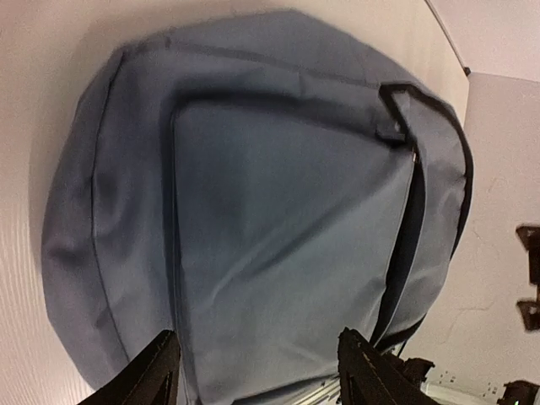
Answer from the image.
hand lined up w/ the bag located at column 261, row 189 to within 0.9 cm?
no
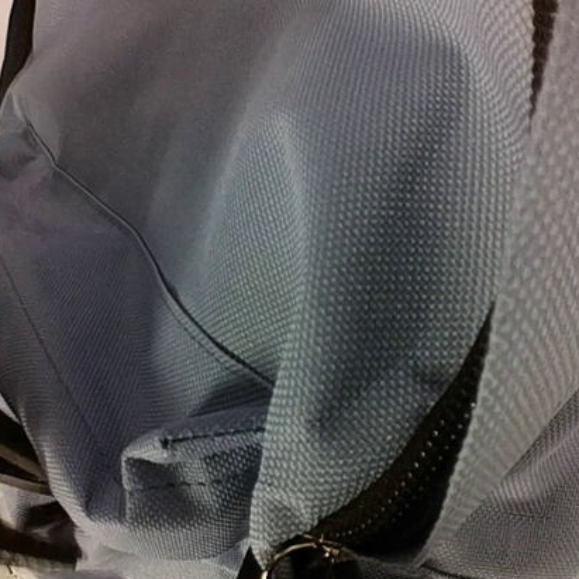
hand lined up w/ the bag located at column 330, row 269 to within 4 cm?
no
